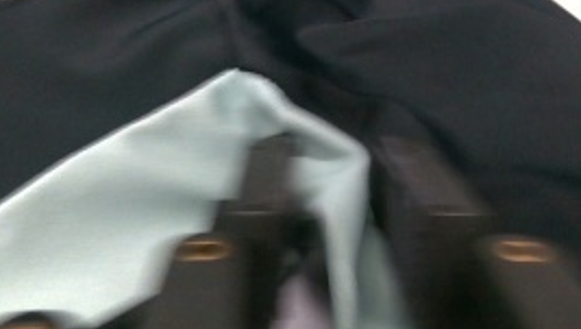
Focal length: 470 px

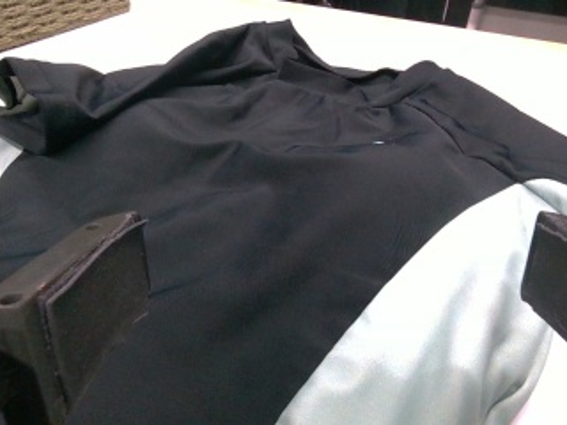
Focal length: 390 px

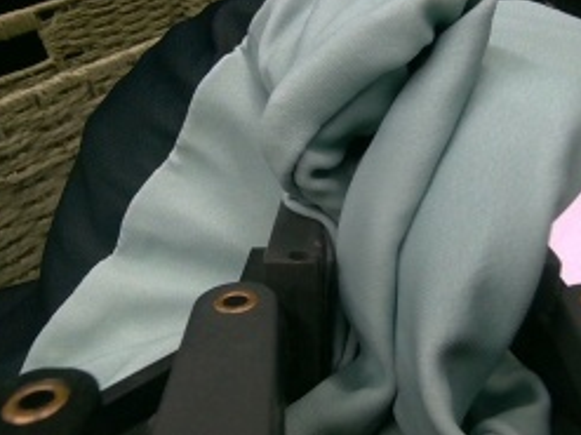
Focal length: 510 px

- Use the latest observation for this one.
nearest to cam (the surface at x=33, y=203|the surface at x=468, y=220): the surface at x=468, y=220
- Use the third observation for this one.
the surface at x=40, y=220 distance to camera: 28.4 centimetres
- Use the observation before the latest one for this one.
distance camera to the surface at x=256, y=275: 14.7 centimetres
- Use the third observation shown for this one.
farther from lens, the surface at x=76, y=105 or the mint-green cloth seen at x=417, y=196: the surface at x=76, y=105
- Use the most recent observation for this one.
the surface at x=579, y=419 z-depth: 6.4 centimetres
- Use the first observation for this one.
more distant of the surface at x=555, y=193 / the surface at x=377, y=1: the surface at x=377, y=1
